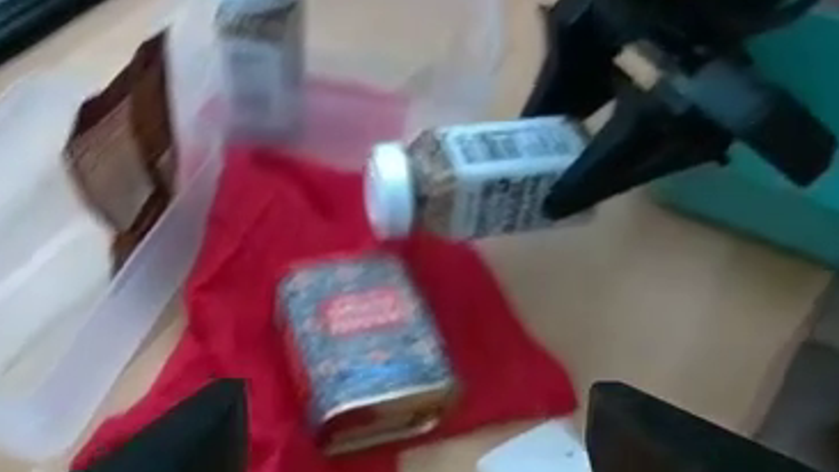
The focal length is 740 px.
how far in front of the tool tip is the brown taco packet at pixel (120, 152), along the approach 25.4 cm
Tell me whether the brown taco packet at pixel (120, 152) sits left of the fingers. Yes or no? Yes
